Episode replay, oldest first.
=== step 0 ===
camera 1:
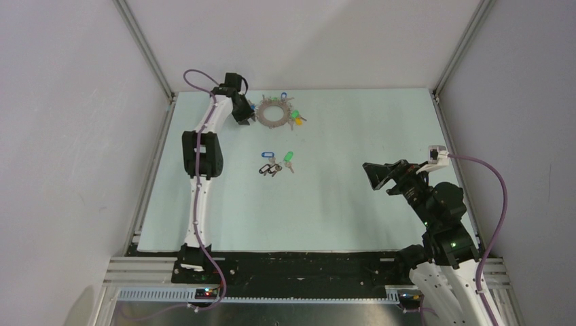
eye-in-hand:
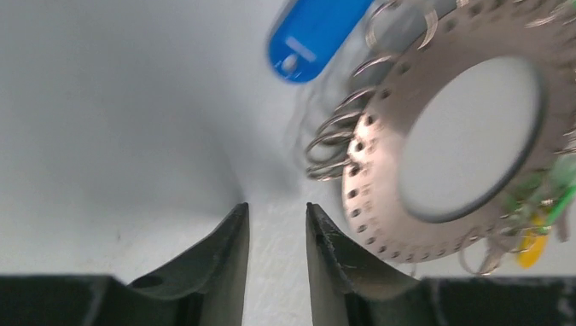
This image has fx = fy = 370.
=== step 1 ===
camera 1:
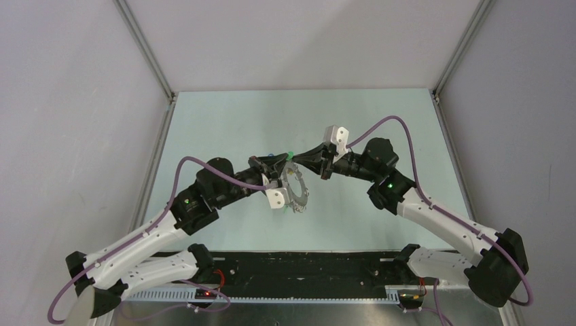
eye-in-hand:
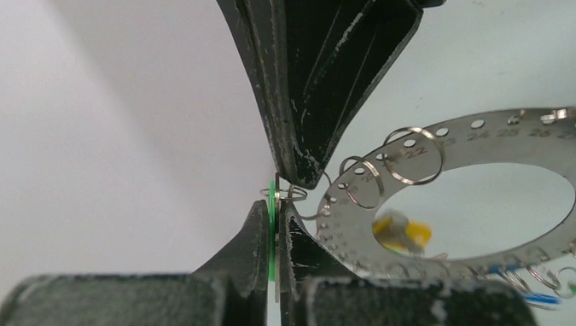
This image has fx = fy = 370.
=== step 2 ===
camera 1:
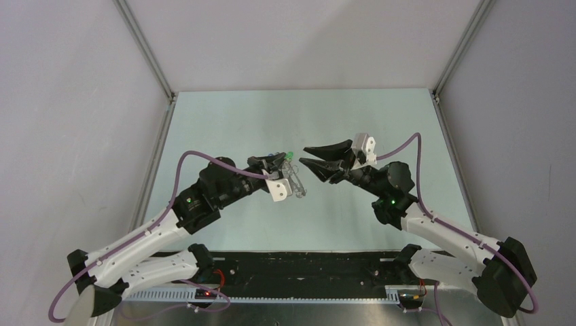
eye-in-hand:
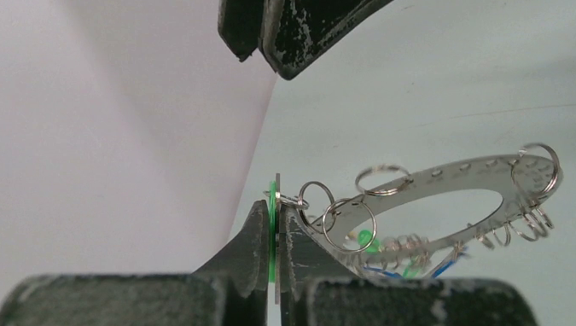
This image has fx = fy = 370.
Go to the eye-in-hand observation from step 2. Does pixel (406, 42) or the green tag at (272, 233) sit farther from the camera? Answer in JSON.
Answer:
{"answer": "pixel (406, 42)"}
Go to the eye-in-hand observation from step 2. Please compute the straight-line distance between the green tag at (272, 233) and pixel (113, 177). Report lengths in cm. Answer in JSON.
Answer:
{"answer_cm": 59.1}
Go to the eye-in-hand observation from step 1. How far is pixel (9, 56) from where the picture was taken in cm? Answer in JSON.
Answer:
{"answer_cm": 56.0}
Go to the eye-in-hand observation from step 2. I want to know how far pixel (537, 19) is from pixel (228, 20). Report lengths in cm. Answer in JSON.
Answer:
{"answer_cm": 43.4}
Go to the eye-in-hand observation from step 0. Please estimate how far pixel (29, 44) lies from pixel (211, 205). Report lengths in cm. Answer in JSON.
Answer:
{"answer_cm": 7.7}
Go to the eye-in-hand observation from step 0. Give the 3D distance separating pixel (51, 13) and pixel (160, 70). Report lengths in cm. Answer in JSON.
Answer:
{"answer_cm": 3.1}
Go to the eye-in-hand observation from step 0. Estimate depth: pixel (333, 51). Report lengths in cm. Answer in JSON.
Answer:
{"answer_cm": 12.6}
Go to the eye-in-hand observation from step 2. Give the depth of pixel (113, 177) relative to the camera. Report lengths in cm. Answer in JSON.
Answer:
{"answer_cm": 62.1}
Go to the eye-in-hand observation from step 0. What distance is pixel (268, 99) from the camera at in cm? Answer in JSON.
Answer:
{"answer_cm": 13.0}
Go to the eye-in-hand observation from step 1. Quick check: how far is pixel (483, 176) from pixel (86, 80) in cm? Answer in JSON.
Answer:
{"answer_cm": 61.8}
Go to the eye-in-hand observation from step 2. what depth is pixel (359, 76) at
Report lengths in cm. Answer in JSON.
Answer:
{"answer_cm": 60.3}
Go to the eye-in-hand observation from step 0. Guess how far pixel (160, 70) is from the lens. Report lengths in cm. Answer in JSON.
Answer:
{"answer_cm": 11.3}
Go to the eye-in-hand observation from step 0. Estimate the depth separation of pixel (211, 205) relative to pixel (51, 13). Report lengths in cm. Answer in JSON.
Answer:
{"answer_cm": 4.5}
